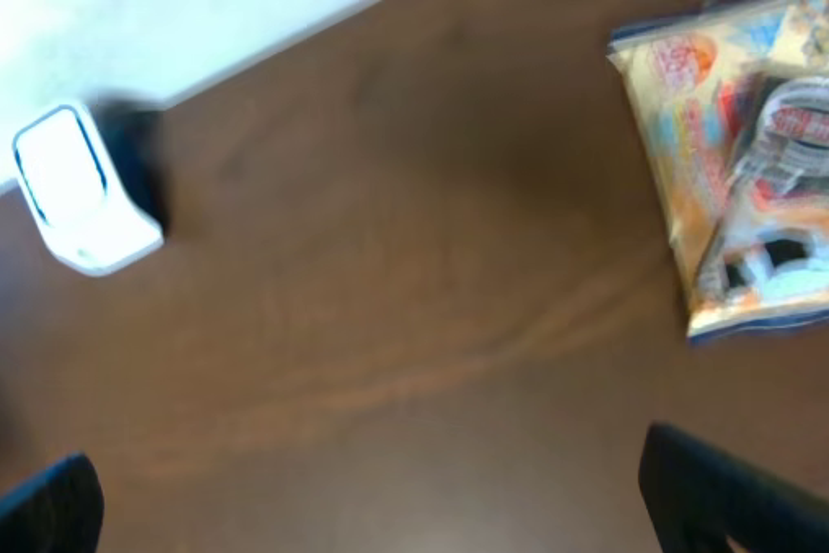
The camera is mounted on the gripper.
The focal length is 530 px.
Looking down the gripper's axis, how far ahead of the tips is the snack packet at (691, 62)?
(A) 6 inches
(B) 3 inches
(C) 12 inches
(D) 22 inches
C
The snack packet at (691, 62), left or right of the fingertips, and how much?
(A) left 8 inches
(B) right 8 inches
B
